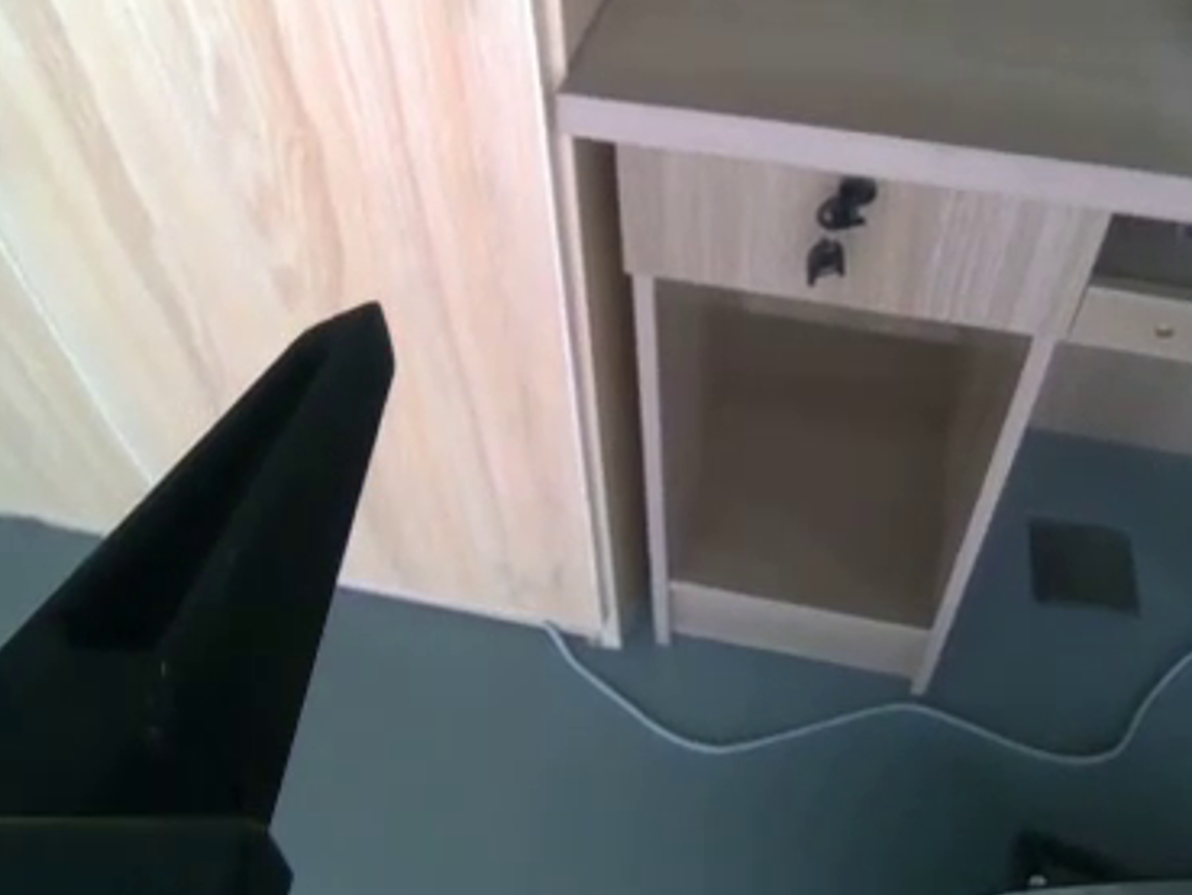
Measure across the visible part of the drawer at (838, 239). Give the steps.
True size: about 26.9 cm
Opposite edges: (622, 209), (1057, 271)
Apparent size = sqrt((1057 - 622)^2 + (271 - 209)^2) = 439 px
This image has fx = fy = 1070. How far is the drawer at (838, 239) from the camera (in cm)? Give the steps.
Distance = focal length * true size / apparent size = 1070 * 26.9 / 439 = 65.6 cm
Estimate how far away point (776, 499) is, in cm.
109.3
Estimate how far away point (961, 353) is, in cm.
116.3
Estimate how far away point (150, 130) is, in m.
0.68
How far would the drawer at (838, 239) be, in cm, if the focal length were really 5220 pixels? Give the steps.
Distance = focal length * true size / apparent size = 5220 * 26.9 / 439 = 319.9 cm
